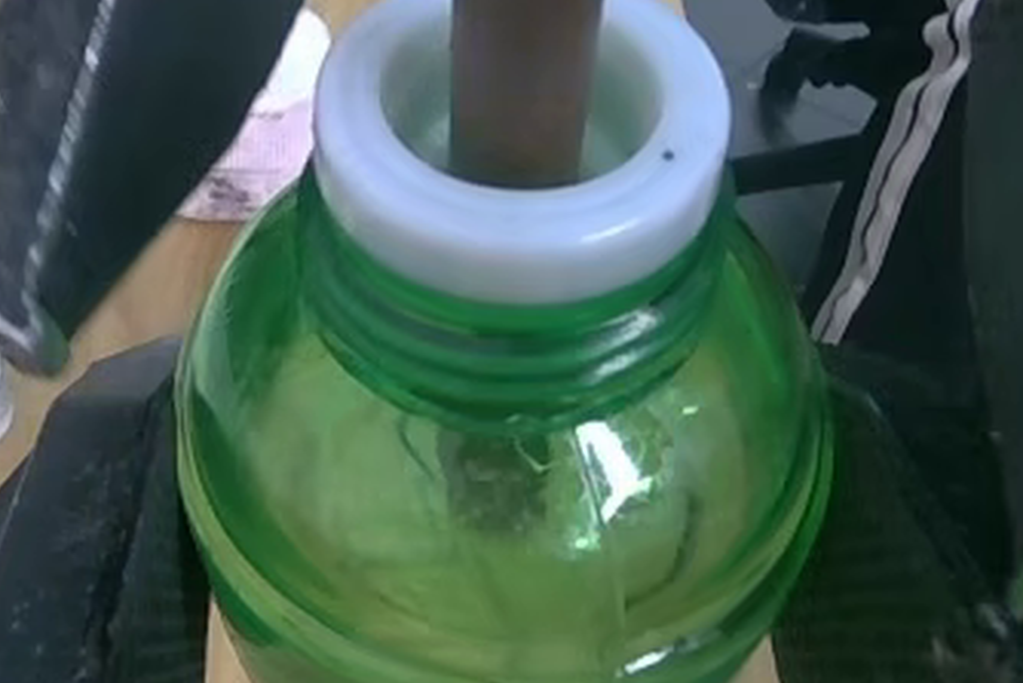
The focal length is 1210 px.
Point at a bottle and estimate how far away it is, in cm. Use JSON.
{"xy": [506, 436], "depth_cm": 6.4}
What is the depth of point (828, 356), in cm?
7.9
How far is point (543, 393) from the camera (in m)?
0.062
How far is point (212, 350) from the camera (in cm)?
7.3
